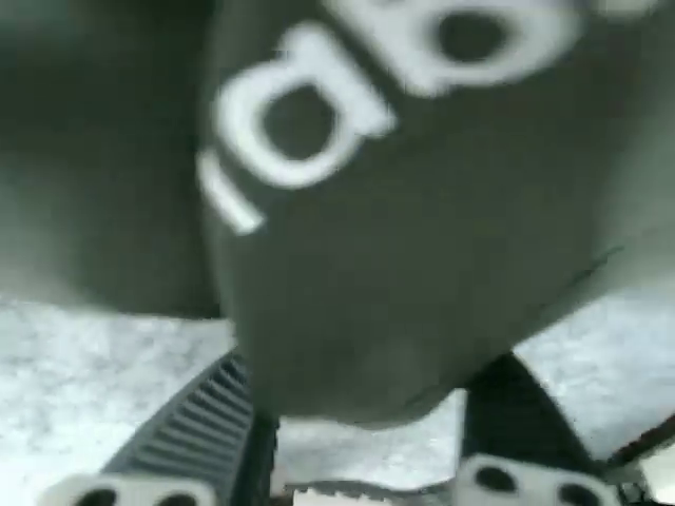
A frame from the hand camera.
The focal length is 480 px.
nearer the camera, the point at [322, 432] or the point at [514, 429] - the point at [514, 429]
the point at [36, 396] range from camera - 0.139 m
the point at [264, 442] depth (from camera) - 0.094 m
